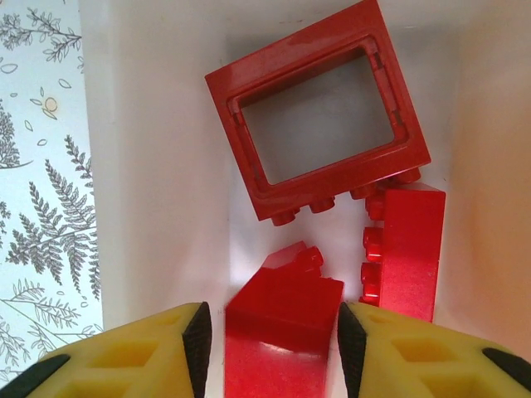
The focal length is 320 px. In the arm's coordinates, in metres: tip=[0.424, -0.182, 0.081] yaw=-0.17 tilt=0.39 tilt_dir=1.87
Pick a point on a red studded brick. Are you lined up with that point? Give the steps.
Red studded brick: at (287, 307)
Where the gripper would land: (274, 317)
Gap right in the image ≈ 0.003 m
Gap up in the image ≈ 0.002 m
Image right, in the arm's axes = (cos(yaw), sin(yaw)) = (cos(-0.17), sin(-0.17)) = (0.986, -0.169)
Image up, in the arm's axes = (-sin(yaw), cos(yaw)) = (0.169, 0.986)
Move = gap right × image right + gap up × image up = 0.003 × (0.986, -0.169) + 0.002 × (0.169, 0.986) = (0.003, 0.001) m
New position = tip + move = (0.424, -0.182) + (0.003, 0.001) = (0.427, -0.181) m
Length of the move = √(0.003² + 0.001²) = 0.003 m
Lined up (within 0.02 m)? 0.003 < 0.02, so yes
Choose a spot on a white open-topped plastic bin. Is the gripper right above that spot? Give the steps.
White open-topped plastic bin: at (158, 165)
Where the gripper would land: (274, 317)
Gap right in the image ≈ -0.035 m
Gap up in the image ≈ 0.044 m
Image right, in the arm's axes = (cos(yaw), sin(yaw)) = (cos(-0.17), sin(-0.17)) = (0.986, -0.169)
Image up, in the arm's axes = (-sin(yaw), cos(yaw)) = (0.169, 0.986)
Move = gap right × image right + gap up × image up = -0.035 × (0.986, -0.169) + 0.044 × (0.169, 0.986) = (-0.027, 0.049) m
New position = tip + move = (0.424, -0.182) + (-0.027, 0.049) = (0.397, -0.133) m
Length of the move = √((-0.027)² + 0.049²) = 0.056 m
Lined up (within 0.02 m)? 0.056 ≥ 0.02, so no
